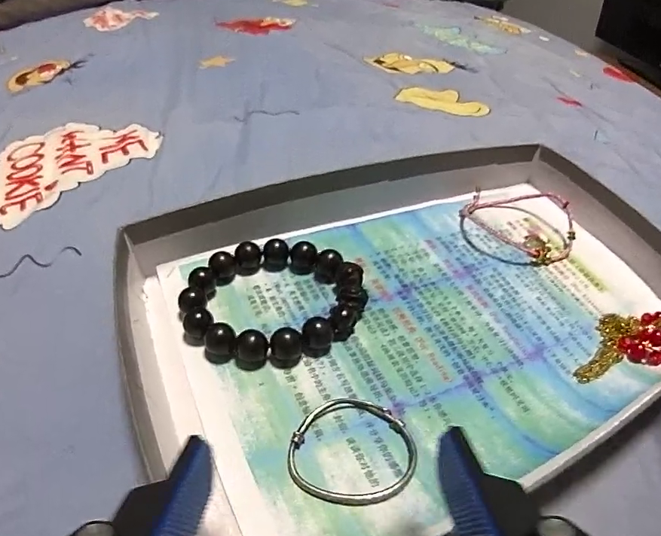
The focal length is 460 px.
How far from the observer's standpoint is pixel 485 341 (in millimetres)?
214

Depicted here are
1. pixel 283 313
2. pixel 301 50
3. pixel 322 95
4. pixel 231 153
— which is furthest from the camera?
pixel 301 50

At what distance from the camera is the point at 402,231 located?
27.6 centimetres

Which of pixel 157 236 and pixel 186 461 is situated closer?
pixel 186 461

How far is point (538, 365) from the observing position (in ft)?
0.669

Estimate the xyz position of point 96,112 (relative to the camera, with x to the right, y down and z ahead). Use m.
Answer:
(-0.227, -0.159, 0.399)

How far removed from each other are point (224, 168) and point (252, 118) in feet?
0.295

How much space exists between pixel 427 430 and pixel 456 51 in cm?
64.4

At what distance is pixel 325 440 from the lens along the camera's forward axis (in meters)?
0.170

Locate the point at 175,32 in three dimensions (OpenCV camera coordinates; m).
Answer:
(-0.239, -0.377, 0.636)

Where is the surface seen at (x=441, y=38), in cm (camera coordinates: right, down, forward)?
(18.6, -39.8, 71.1)

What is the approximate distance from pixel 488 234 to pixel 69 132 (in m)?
0.359

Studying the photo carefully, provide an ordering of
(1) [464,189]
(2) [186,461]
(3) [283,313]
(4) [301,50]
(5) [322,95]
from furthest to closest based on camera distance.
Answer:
(4) [301,50] → (5) [322,95] → (1) [464,189] → (3) [283,313] → (2) [186,461]

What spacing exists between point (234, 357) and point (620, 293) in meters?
0.227

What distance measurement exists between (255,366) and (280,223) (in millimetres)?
93

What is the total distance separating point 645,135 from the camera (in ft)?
1.656

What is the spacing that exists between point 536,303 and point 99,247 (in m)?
0.250

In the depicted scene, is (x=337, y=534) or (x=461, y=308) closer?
(x=337, y=534)

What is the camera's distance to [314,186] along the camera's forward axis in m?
0.260

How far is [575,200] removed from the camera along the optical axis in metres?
0.298

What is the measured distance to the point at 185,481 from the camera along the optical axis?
3.51 inches

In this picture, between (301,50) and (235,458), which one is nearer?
(235,458)

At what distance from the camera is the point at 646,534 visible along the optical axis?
140mm
